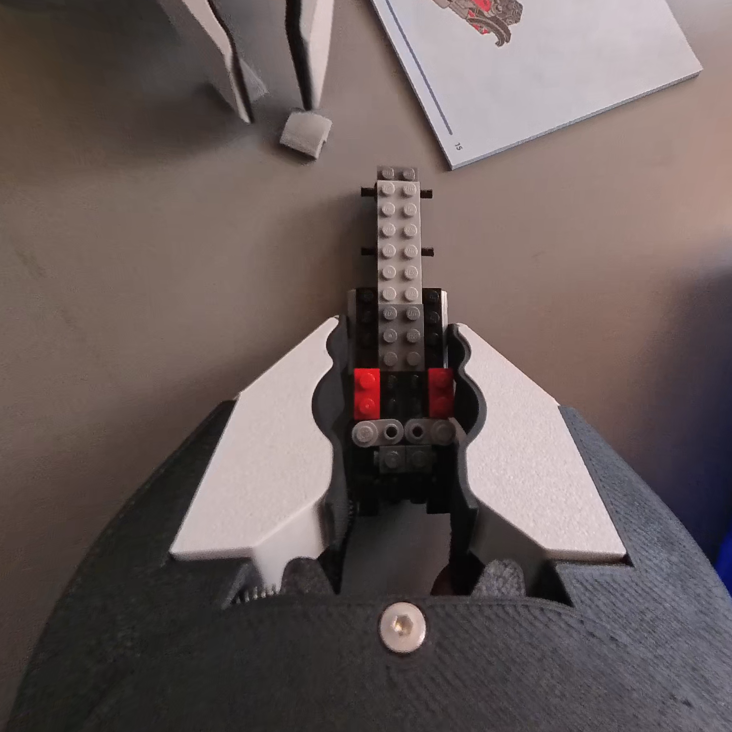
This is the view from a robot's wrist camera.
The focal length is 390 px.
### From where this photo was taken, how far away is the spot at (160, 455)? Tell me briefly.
The camera is 0.155 m from the spot at (160, 455).

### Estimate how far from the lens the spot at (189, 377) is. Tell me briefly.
I'd say 0.158 m.

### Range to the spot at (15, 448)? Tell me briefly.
Close to 0.158 m.

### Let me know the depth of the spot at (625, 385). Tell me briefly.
Looks like 0.148 m.

